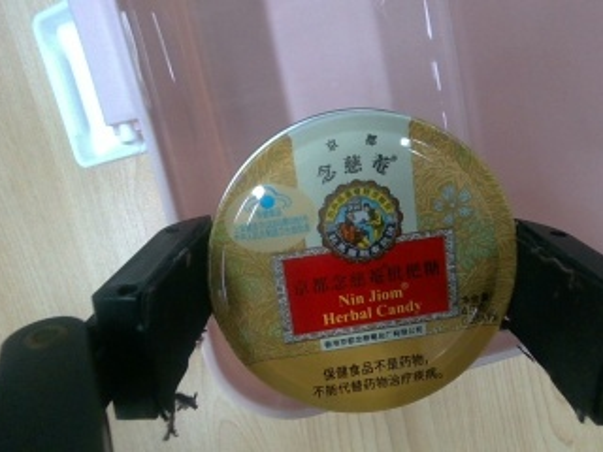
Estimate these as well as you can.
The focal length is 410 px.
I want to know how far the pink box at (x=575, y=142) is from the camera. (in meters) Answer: Looks like 0.158 meters.
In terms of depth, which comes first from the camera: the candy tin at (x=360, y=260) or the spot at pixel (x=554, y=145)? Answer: The candy tin at (x=360, y=260) is closer.
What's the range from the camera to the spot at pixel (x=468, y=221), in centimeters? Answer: It's about 8.2 centimeters away.
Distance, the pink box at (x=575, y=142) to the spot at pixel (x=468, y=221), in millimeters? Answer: The distance is about 112 millimeters.
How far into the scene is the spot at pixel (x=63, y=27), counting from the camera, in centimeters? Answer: 12.0 centimeters.
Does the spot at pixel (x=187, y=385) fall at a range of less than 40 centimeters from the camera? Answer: Yes
